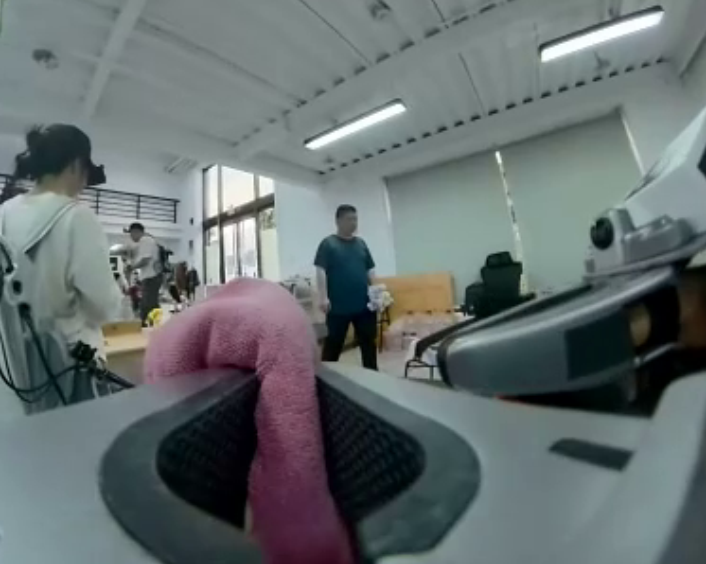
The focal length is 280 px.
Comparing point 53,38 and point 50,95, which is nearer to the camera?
point 53,38

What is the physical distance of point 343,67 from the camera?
6.949 feet

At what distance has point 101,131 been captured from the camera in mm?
1811

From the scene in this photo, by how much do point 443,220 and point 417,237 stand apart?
447 mm

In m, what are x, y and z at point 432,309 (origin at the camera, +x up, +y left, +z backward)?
(-0.378, -1.064, -3.962)

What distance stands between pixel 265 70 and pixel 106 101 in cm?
166.4

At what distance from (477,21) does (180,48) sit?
7.709ft

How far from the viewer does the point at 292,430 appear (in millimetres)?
104

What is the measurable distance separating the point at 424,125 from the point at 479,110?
2.397ft

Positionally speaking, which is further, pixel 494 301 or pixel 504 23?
pixel 494 301

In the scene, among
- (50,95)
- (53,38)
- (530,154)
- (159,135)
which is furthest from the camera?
(530,154)

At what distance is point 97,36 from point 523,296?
191.59 inches

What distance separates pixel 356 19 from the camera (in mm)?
1578

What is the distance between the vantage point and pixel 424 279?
400.3cm

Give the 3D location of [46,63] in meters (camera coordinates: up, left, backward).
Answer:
(1.290, 1.851, -0.767)

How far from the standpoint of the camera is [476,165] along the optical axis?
371.1 cm

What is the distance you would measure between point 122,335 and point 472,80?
153.27 inches

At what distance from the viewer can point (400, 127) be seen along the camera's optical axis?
3.433m

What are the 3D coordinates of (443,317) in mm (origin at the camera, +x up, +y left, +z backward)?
(-459, -1157, -3767)

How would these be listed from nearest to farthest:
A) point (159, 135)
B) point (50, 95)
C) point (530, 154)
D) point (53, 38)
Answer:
point (53, 38) < point (50, 95) < point (159, 135) < point (530, 154)

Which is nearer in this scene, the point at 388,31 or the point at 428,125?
the point at 388,31

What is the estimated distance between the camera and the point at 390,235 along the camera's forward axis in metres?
4.244

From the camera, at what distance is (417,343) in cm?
213.3
